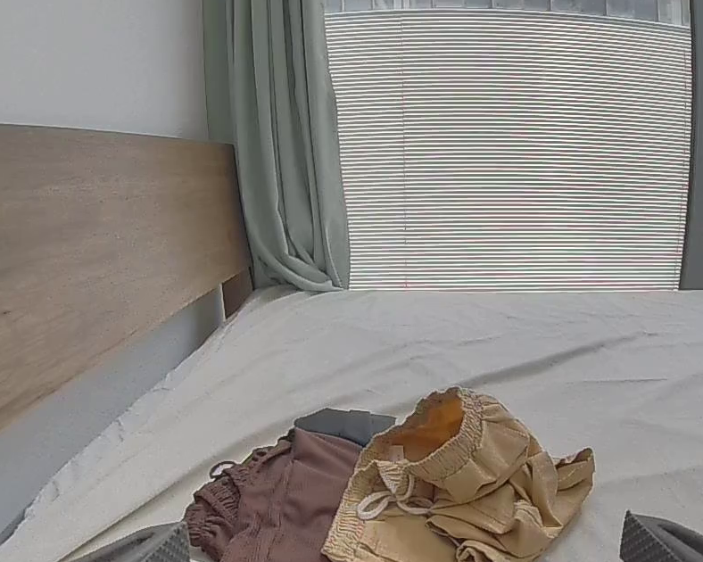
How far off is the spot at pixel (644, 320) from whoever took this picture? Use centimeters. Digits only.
109.2
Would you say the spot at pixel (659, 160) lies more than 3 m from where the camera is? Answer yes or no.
no
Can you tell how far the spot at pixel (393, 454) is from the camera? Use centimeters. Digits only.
52.4
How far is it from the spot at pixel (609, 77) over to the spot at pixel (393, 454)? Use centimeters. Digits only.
149.4
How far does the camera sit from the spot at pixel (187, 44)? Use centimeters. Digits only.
118.4
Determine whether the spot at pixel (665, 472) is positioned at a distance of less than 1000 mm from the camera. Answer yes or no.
yes
